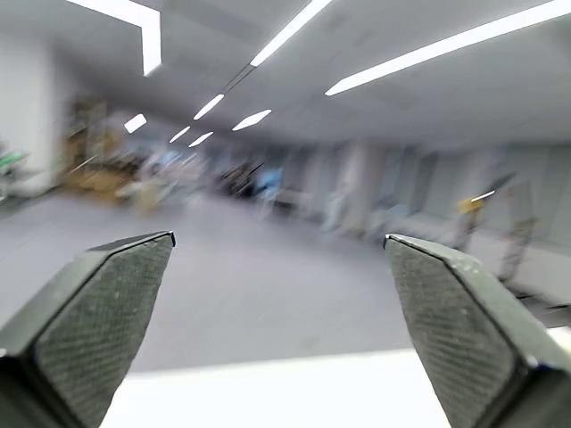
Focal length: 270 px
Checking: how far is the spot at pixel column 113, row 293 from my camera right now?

6.6 cm

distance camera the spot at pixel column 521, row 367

4.5 cm

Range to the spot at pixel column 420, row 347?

7.5 cm

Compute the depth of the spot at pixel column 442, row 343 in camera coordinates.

6.5 cm

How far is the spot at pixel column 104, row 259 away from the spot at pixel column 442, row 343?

8.4 cm

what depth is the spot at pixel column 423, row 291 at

7.4 cm

